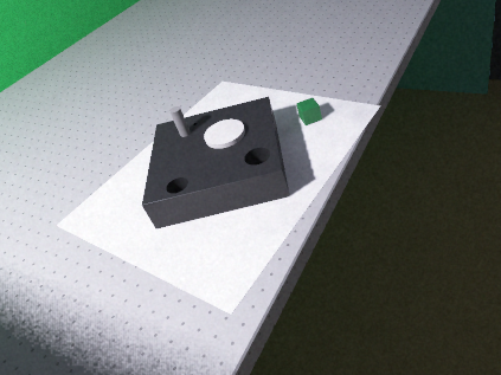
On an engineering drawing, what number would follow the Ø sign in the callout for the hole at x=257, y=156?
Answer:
32 millimetres
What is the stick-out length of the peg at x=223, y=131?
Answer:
7 millimetres
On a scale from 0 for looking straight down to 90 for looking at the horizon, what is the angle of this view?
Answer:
49 deg
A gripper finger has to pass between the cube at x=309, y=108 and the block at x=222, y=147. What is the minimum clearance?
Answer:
36 millimetres
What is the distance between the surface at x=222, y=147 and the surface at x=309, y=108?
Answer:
140 millimetres
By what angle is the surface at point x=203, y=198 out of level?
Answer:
90 deg
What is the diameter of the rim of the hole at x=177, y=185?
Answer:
27 millimetres
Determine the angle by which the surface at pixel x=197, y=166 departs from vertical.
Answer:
90 deg
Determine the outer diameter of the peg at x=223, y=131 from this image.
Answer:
54 millimetres
